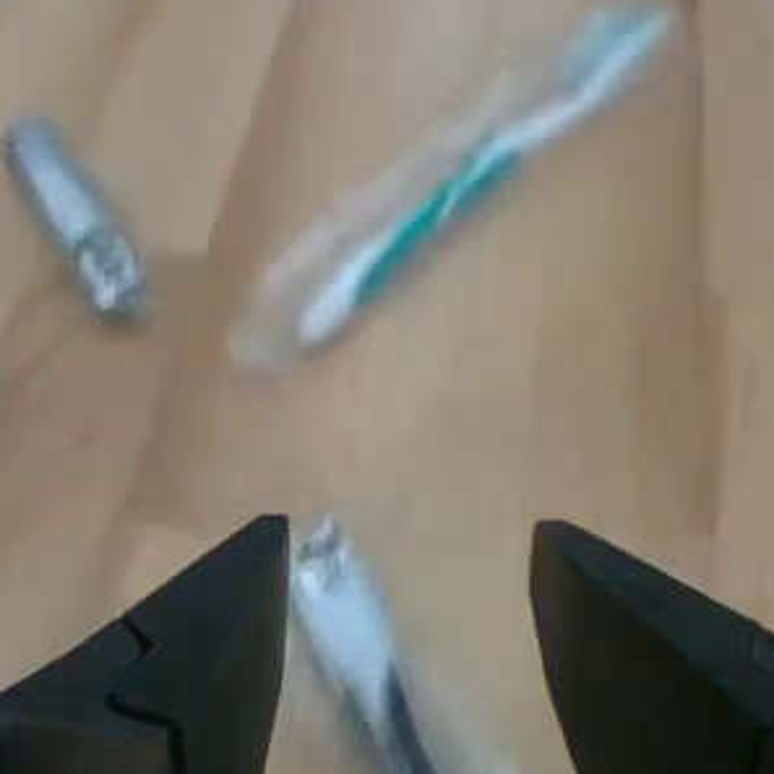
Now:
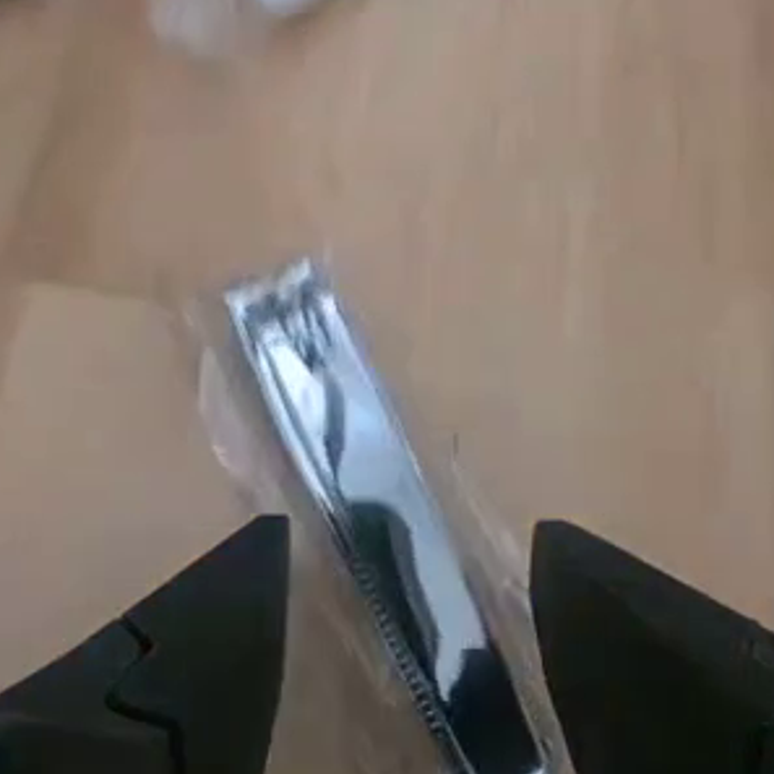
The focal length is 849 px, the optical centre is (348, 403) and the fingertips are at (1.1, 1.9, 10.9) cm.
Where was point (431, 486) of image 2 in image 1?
[413, 682]
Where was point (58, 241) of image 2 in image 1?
[163, 495]
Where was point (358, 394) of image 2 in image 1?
[363, 613]
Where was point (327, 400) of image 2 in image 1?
[341, 617]
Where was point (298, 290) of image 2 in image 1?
[323, 543]
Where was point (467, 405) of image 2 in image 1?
[441, 629]
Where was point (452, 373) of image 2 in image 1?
[429, 608]
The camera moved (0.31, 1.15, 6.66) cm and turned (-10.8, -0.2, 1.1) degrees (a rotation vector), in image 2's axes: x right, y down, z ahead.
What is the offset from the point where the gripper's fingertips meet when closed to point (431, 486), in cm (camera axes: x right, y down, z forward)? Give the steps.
In image 1: (413, 682)
Lens distortion: small, but the point shifts too little to triangulate reliably
Estimated depth ≈ 12.2 cm
Right of the camera = (x − centre x) × depth / focal length = (431 − 348) × 12.2 / 849 = 1.2 cm
Down from the camera = (y − centre y) × depth / focal length = (486 − 403) × 12.2 / 849 = 1.2 cm
Offset = (right, down, depth) − fingertips = (1.2, 1.2, 12.2) − (1.1, 1.9, 10.9) = (0.1, -0.7, 1.3) cm
If I closed now, would that point be between the fingertips? maybe
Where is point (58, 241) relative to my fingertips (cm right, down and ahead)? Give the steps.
In image 1: (163, 495)
Lens distortion: small
Corrected for the turn = (163, 495) rotated by (10.8, 0.2, -1.1) degrees = (167, 338)
Disparity in x = 167 − 58 = 109 px
Pixels from centre = 167 − 348 = -181 px
Depth = (focal length × move right − pixels from centre × move ahead) / disparity = (849 × 0.31 − (-181) × 6.66) / 109 = (263.19 − (-1205.46)) / 109 = 1468.65 / 109 = 13.5 cm
Right of the camera = (x − centre x) × depth / focal length = (58 − 348) × 13.5 / 849 = -4.6 cm
Down from the camera = (y − centre y) × depth / focal length = (241 − 403) × 13.5 / 849 = -2.6 cm
Offset = (right, down, depth) − fingertips = (-4.6, -2.6, 13.5) − (1.1, 1.9, 10.9) = (-5.7, -4.5, 2.6) cm
If I closed now, would that point be between the fingertips? no
